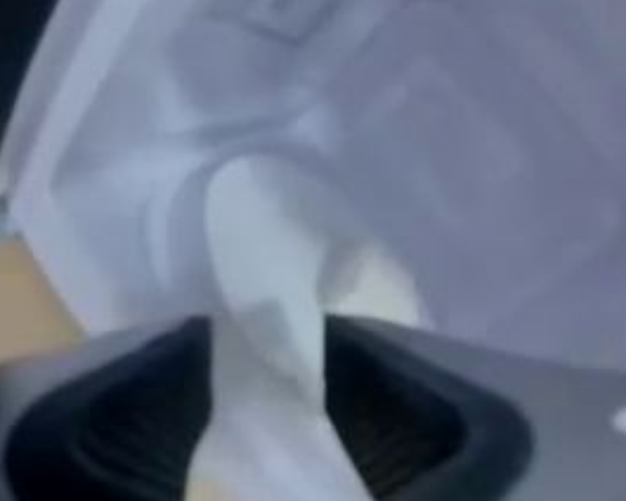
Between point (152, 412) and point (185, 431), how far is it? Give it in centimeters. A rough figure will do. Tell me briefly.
Looks like 2 centimetres.
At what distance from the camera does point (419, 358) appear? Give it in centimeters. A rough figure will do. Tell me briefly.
Depth: 8 centimetres.
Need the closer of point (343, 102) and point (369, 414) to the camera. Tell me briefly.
Point (369, 414) is closer.
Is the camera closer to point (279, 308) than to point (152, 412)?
Nope
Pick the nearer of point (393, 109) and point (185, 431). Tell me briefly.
The nearer one is point (185, 431).
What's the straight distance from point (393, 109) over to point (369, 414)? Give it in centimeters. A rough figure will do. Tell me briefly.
Best guess: 26 centimetres.
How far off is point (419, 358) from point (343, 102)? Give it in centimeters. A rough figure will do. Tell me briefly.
Around 27 centimetres.
